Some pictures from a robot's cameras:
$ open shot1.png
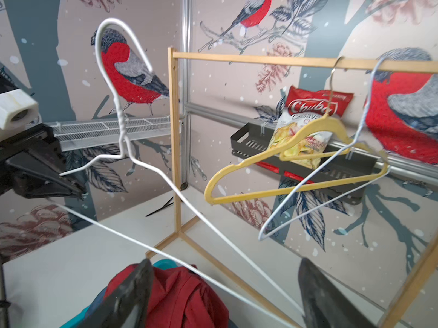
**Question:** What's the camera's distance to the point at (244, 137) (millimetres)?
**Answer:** 715

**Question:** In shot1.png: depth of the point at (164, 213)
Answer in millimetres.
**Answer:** 829

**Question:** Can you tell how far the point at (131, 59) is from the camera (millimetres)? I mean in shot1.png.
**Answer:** 717

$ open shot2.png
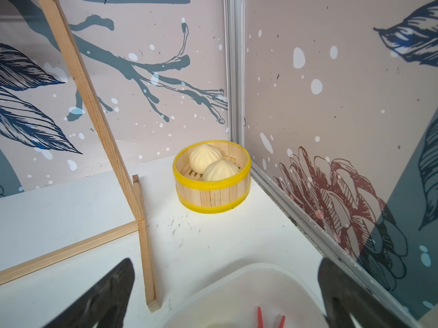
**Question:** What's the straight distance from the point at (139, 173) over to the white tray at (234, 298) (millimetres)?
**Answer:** 373

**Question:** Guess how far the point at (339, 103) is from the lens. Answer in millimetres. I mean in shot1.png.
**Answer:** 508

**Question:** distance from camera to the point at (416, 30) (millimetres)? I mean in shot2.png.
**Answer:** 178

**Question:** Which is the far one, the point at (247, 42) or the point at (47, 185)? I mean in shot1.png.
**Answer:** point at (247, 42)

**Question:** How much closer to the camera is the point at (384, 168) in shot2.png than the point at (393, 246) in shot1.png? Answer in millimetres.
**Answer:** 305

